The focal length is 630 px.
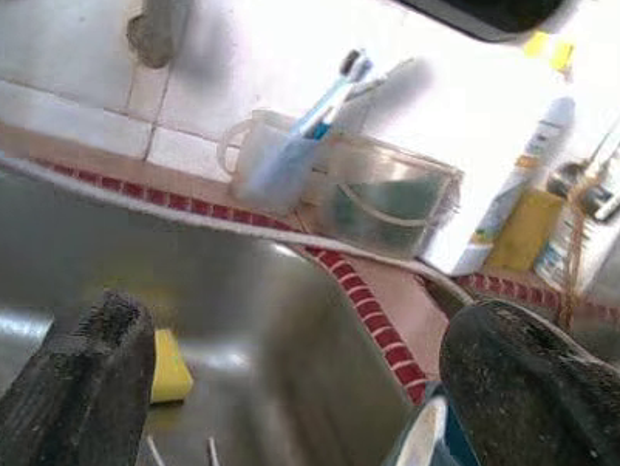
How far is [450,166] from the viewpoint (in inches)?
23.83

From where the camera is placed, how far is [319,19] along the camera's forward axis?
575 mm

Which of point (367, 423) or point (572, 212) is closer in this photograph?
point (367, 423)

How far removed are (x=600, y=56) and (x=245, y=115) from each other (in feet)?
1.230

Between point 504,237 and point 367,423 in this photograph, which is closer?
point 367,423

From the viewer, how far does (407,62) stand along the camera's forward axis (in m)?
0.618

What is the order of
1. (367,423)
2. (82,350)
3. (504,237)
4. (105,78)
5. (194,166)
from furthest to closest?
(504,237) → (194,166) → (105,78) → (367,423) → (82,350)

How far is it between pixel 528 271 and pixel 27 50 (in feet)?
1.884

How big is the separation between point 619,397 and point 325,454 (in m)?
0.421

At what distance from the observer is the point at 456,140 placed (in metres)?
0.606

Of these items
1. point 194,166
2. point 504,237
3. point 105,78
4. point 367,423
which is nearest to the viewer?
point 367,423

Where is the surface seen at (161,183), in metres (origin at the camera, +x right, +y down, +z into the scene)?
(-0.133, -0.044, 0.549)

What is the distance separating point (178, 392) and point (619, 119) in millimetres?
530

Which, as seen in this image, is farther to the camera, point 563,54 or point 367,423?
point 563,54

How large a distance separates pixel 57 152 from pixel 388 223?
290 millimetres

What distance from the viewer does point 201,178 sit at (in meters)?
0.595

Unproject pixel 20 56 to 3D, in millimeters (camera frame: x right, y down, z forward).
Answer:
(-244, -149, 514)

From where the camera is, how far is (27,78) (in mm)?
522

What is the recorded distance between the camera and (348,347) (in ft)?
1.580

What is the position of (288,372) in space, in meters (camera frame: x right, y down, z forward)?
(-0.020, 0.124, 0.544)

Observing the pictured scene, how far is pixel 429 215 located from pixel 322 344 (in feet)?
0.496

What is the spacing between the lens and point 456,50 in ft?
2.060

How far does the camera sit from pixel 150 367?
10.0 cm
